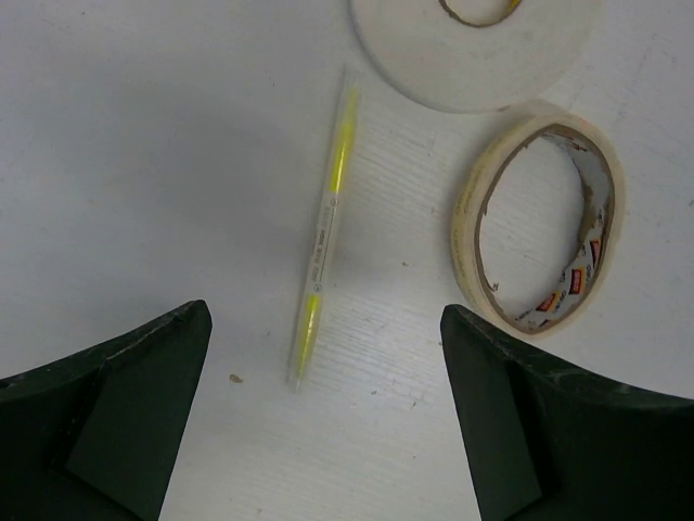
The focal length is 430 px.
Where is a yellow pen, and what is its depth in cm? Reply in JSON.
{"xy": [345, 127], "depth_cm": 18.9}
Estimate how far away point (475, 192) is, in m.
0.186
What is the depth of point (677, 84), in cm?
20.0
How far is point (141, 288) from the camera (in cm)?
19.8
